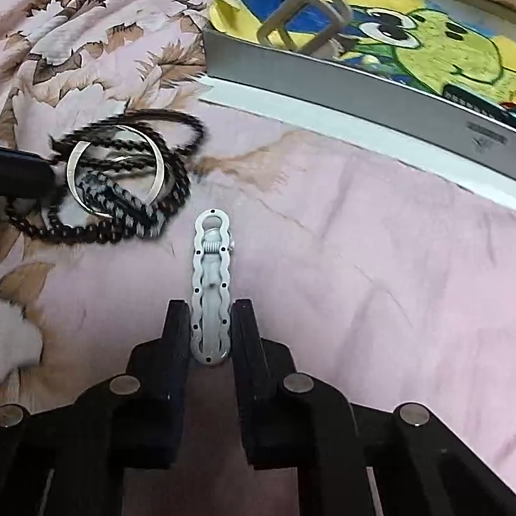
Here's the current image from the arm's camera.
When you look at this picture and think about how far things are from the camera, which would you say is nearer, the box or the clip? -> clip
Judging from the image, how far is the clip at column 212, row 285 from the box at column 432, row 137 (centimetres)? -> 14.8
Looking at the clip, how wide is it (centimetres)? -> 1.4
